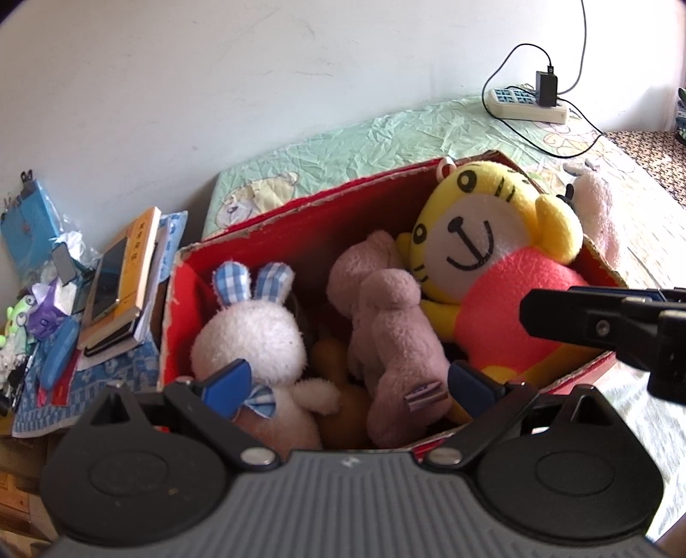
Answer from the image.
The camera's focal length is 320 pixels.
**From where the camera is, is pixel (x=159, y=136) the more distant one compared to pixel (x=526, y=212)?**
yes

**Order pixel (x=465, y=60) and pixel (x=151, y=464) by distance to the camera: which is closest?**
pixel (x=151, y=464)

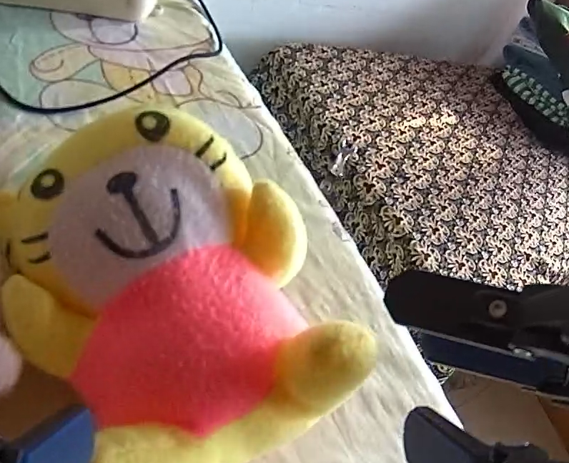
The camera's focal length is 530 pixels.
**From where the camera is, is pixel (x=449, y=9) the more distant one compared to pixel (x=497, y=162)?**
yes

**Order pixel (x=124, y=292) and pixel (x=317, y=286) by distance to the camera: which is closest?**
pixel (x=124, y=292)

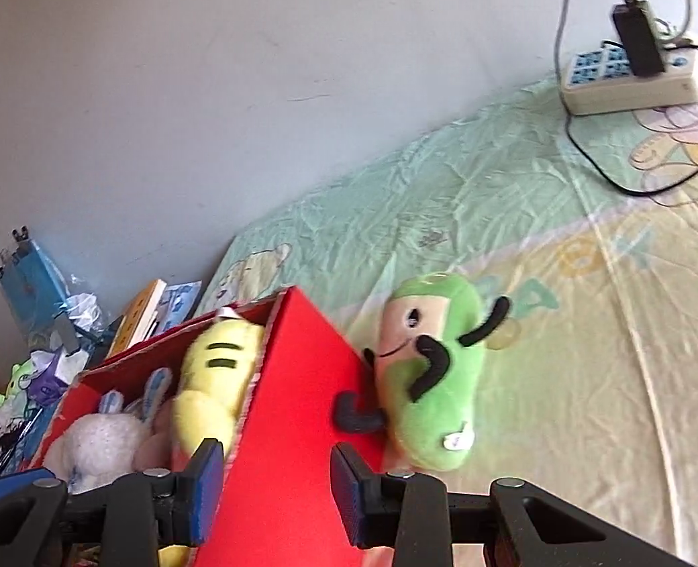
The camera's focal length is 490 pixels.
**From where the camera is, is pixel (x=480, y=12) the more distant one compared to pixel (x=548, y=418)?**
yes

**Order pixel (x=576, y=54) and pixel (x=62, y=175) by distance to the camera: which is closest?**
pixel (x=576, y=54)

